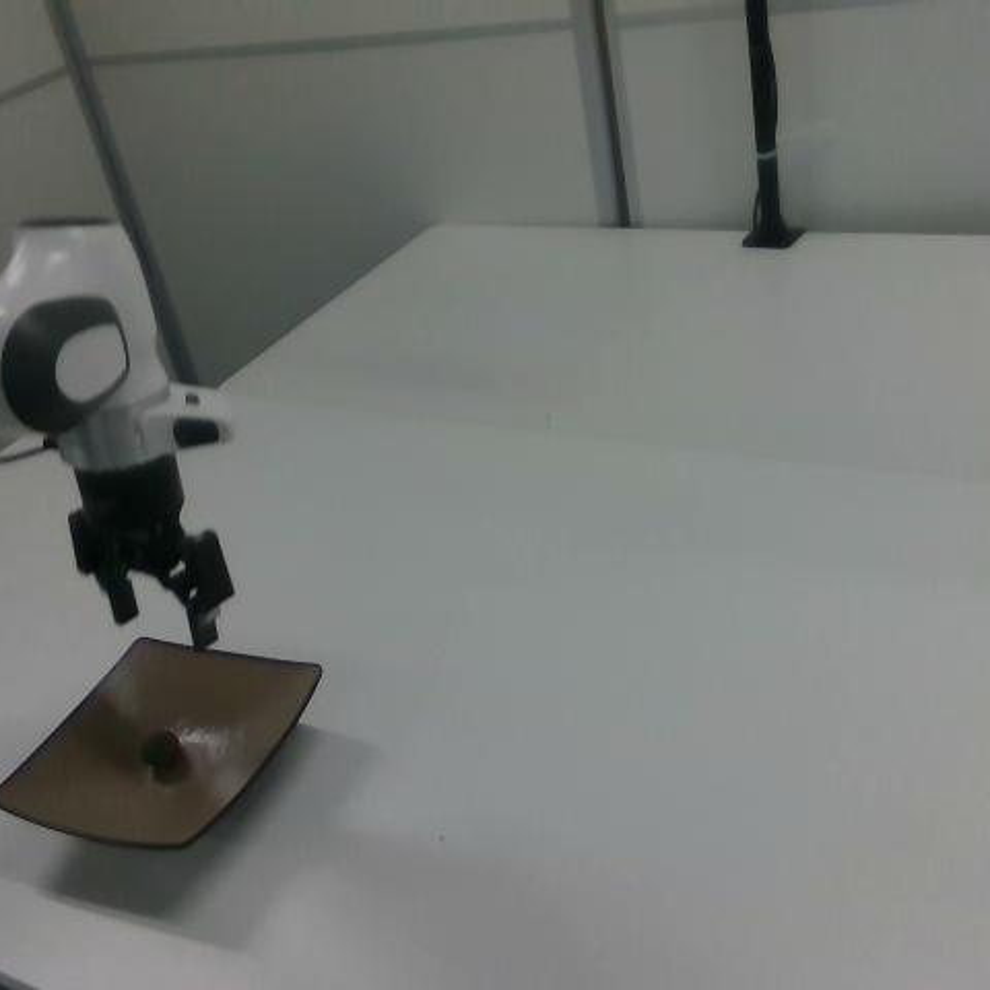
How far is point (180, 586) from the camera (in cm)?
97.9
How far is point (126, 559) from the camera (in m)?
1.00
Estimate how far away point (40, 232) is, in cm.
84.9
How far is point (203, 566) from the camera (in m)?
0.96
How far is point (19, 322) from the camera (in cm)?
79.6
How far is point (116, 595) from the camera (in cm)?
103.9
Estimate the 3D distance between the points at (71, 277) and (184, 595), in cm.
26.6
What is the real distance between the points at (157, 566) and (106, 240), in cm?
25.6
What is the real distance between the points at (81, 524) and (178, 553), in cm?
9.1
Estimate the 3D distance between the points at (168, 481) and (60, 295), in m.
0.18
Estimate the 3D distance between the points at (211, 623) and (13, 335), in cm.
29.9
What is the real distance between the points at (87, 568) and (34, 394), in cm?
26.9
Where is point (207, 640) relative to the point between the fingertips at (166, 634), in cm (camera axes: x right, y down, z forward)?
4.4, 0.1, -3.9
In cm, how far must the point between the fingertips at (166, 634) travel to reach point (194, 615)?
6.1
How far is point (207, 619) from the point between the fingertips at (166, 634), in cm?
6.1
